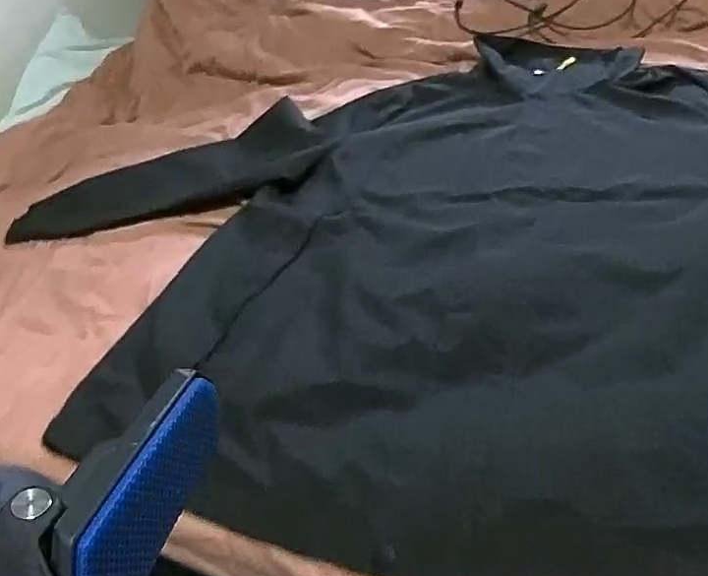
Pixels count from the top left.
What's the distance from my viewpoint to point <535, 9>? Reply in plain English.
Measured from the camera, point <535, 9> is 872 millimeters away.
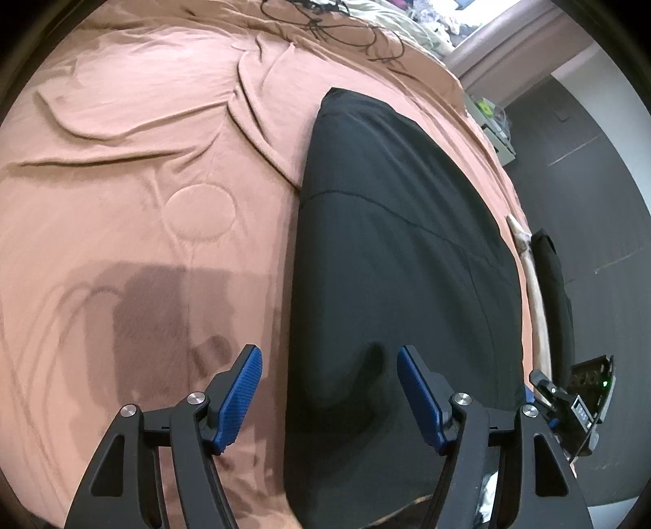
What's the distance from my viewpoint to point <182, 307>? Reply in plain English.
Measured from the camera, point <182, 307> is 145 millimeters away.
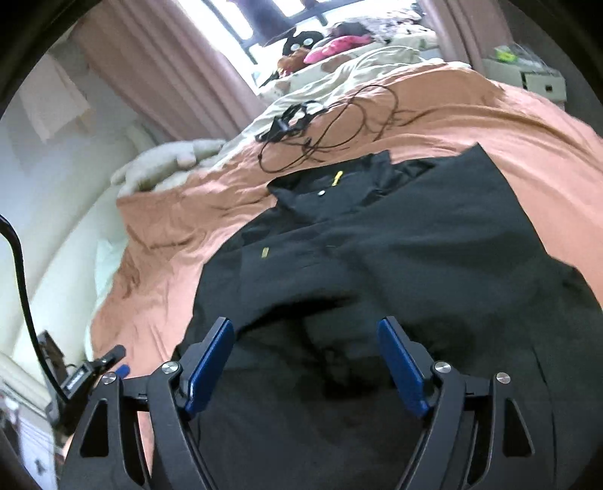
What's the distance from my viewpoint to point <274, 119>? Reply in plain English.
Measured from the camera, point <274, 119> is 601 millimeters away.
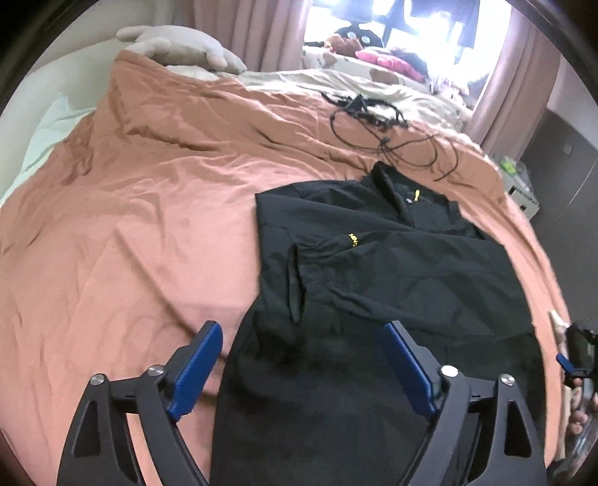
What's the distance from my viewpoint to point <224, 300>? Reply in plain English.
Measured from the camera, point <224, 300> is 258 millimeters away.
